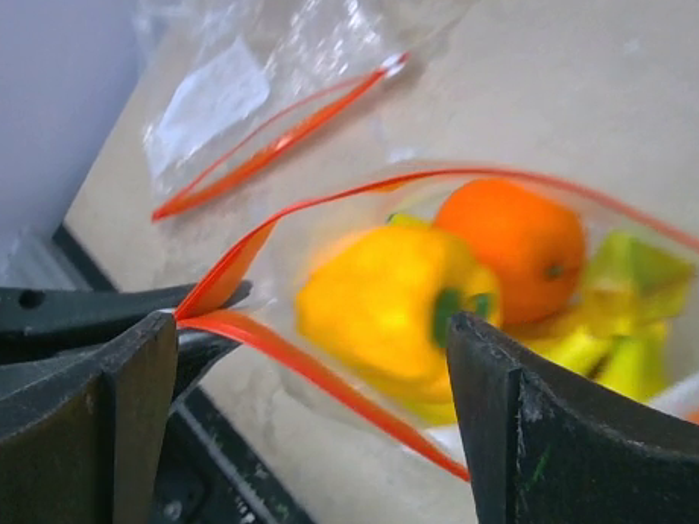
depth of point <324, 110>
Point <324, 110> sits about 459 mm away.
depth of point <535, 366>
Point <535, 366> sits about 105 mm away.
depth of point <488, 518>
Point <488, 518> sits about 116 mm away.
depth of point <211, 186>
Point <211, 186> sits about 510 mm away.
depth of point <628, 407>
Point <628, 407> sits about 89 mm away.
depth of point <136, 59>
Point <136, 59> sits about 640 mm away.
